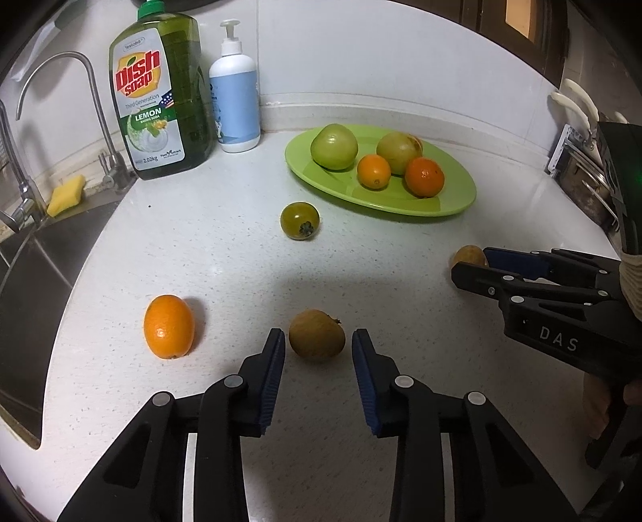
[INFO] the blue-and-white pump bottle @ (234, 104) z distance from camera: 23.3 centimetres
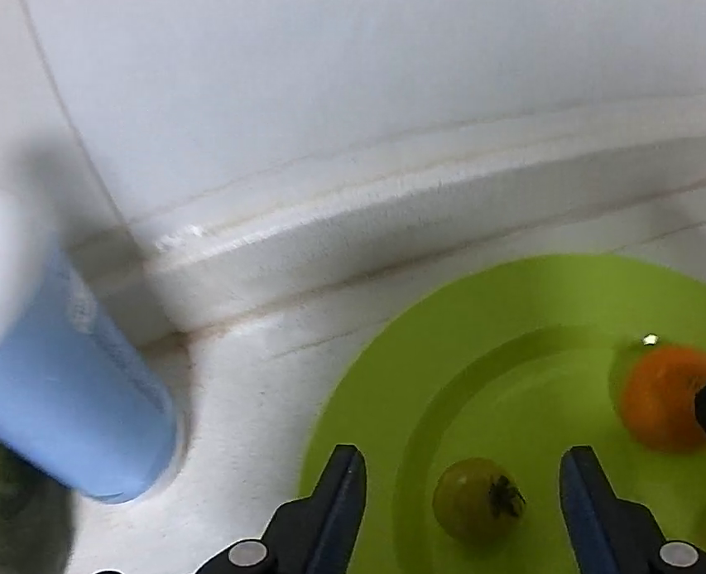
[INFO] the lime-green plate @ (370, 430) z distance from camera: 17.7 centimetres
